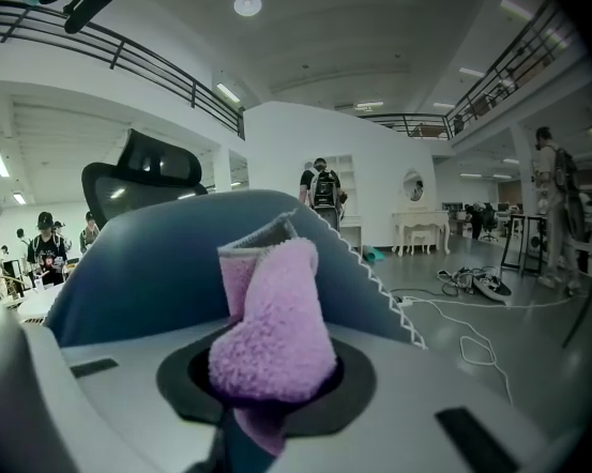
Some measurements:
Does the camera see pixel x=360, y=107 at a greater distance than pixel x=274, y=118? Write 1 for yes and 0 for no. 1
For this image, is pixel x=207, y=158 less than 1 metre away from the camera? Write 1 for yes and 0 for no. 0
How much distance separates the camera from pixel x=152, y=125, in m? 1.40 metres
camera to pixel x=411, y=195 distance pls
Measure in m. 2.63 metres
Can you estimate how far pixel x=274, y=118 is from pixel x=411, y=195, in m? 3.08 metres
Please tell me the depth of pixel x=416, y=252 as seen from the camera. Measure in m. 2.59 metres
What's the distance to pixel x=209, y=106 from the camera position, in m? 2.20 metres
